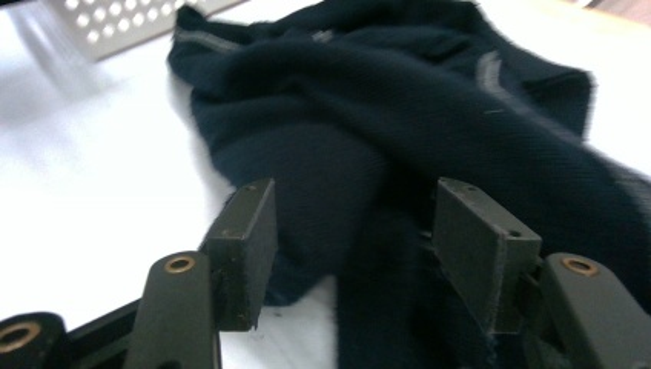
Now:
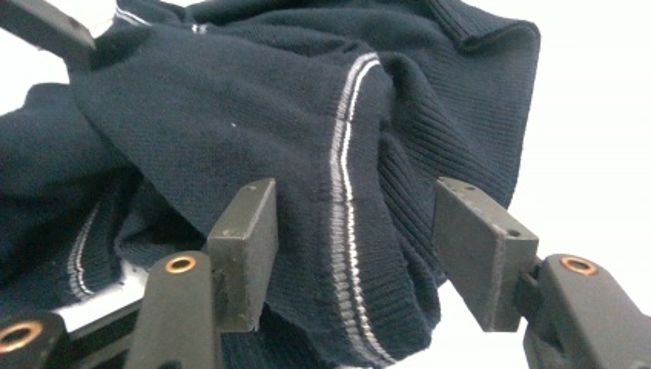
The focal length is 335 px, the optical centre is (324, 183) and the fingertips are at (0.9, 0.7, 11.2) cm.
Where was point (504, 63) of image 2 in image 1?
[557, 111]
